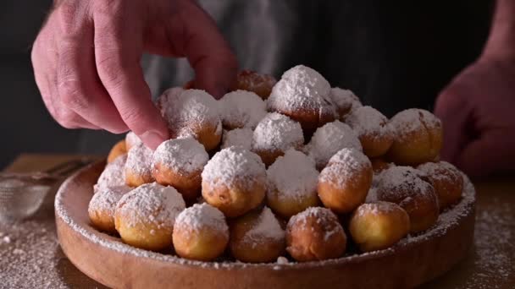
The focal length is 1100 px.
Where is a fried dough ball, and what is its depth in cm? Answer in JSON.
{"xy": [148, 215], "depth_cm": 60.4}
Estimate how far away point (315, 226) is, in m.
0.586
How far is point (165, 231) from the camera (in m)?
0.604
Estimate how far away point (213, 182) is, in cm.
60.2
